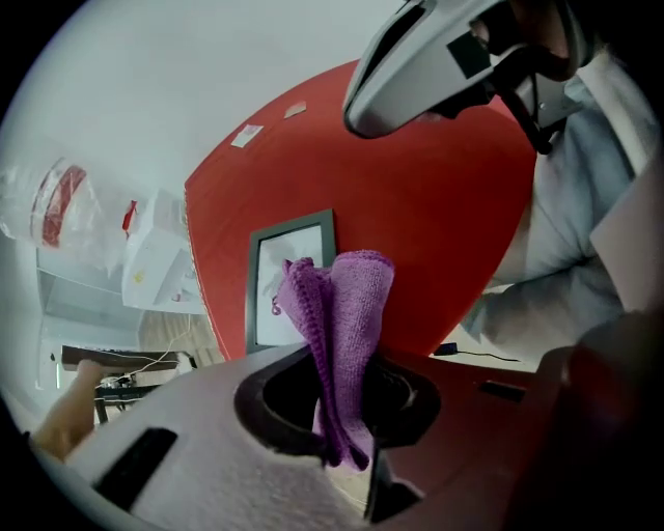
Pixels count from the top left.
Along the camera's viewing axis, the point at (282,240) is 18 cm out.
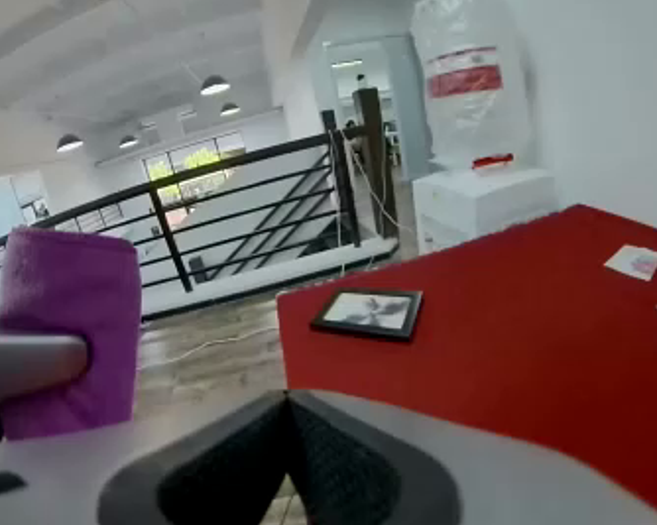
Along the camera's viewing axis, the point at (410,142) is 468 cm out.
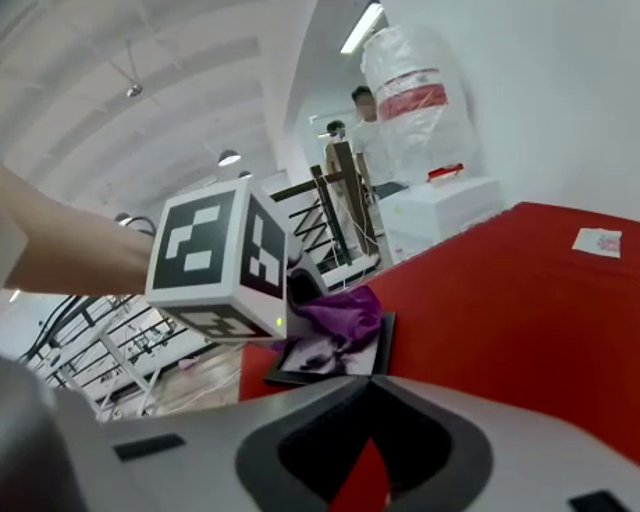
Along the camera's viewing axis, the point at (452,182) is 50 cm out.
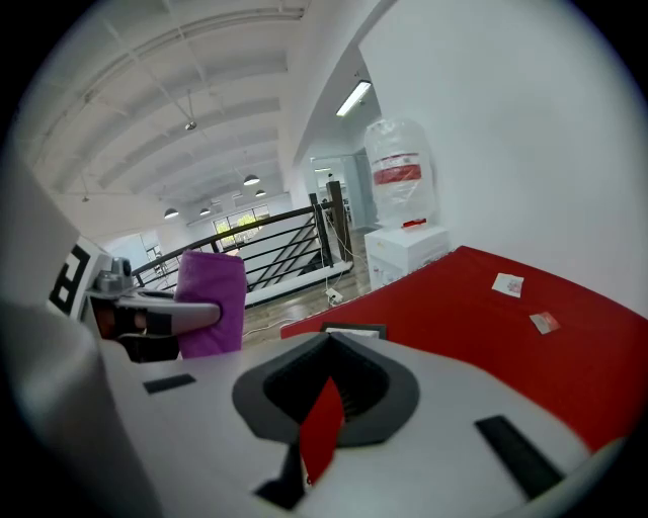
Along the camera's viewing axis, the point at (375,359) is 7 cm out.
